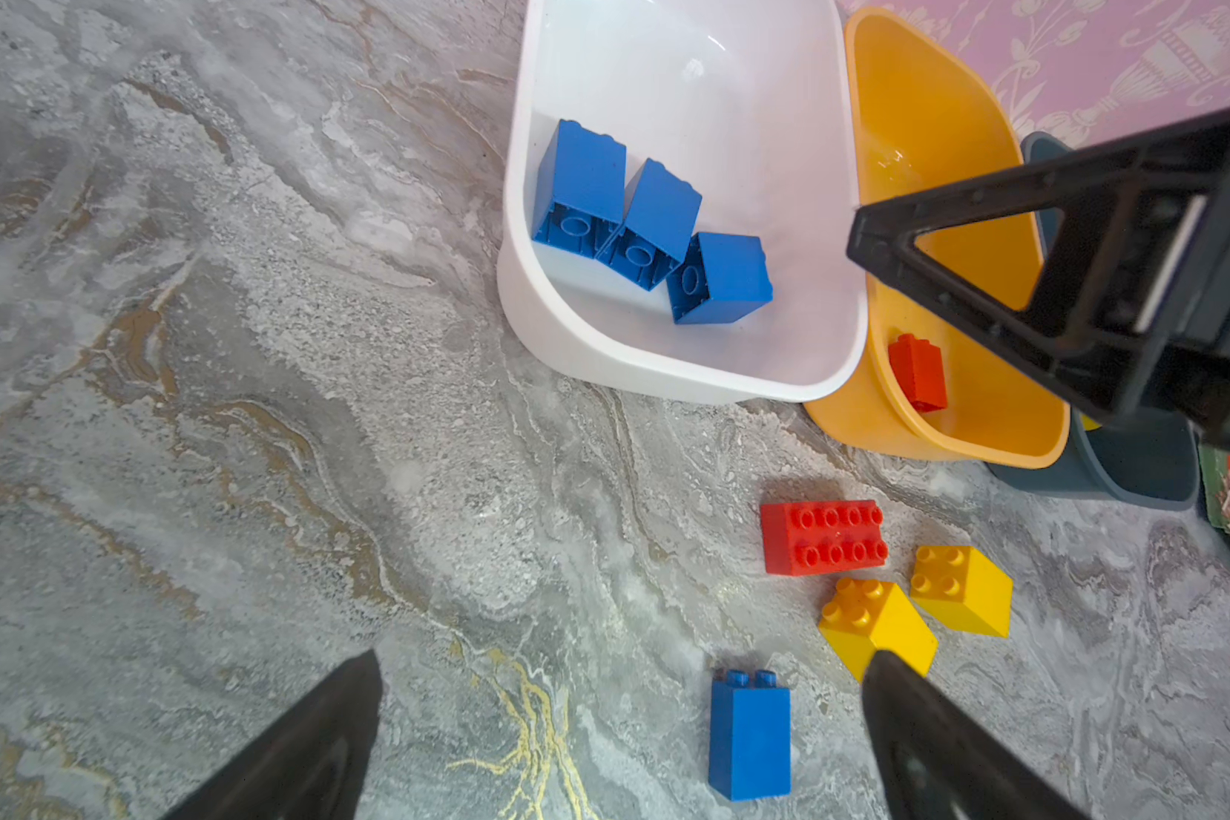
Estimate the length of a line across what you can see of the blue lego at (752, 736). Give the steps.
Physical size: about 3.6 cm
Endpoints: (709, 736), (790, 736)
Size in the image = 790 - 709 = 81 px
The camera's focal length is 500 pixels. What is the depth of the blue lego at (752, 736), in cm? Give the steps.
Distance = focal length * physical size / size in the image = 500 * 3.6 / 81 = 22.2 cm
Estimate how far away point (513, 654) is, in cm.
19.0
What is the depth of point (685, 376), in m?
0.173
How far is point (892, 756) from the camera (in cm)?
8.5
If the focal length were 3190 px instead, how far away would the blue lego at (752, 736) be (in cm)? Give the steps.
Distance = focal length * physical size / size in the image = 3190 * 3.6 / 81 = 141.8 cm
